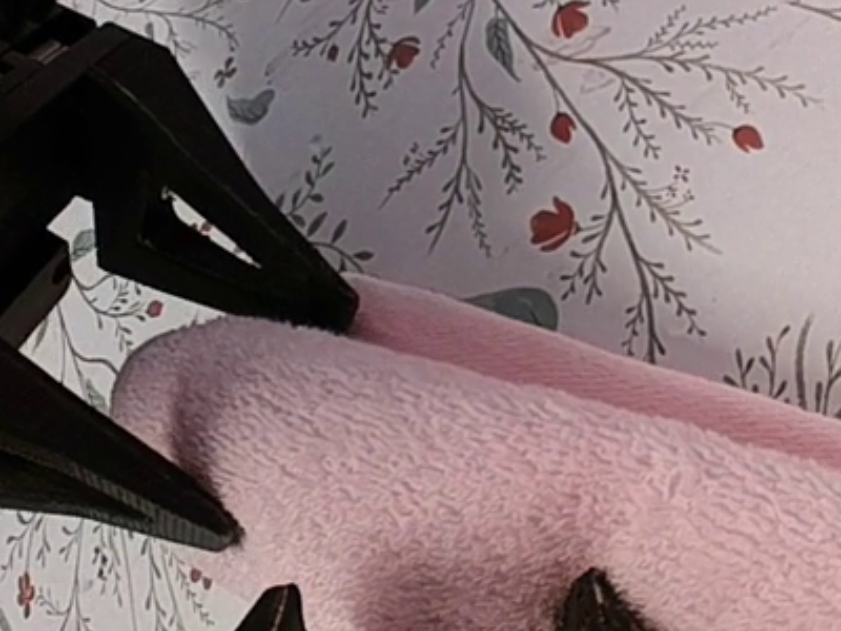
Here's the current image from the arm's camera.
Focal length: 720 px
Compute the displacement from the fingertips to the pink towel at pixel (434, 499) in the end-effector frame.
left by 0.0 centimeters; up by 1.3 centimeters; forward by 1.1 centimeters
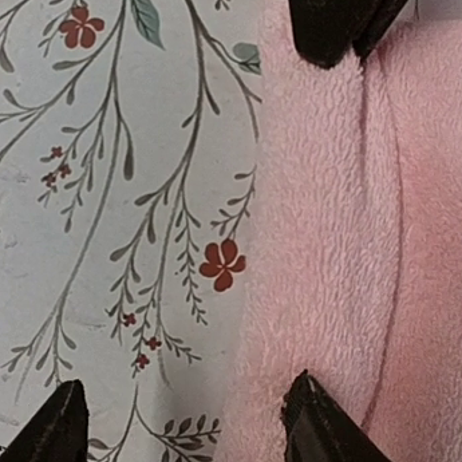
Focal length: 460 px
Compute the displacement from the fingertips to the pink towel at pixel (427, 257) in the end-effector frame.
[1] right by 6.9 centimeters; up by 1.5 centimeters; forward by 3.1 centimeters
[2] left by 6.9 centimeters; up by 1.5 centimeters; forward by 3.1 centimeters
1
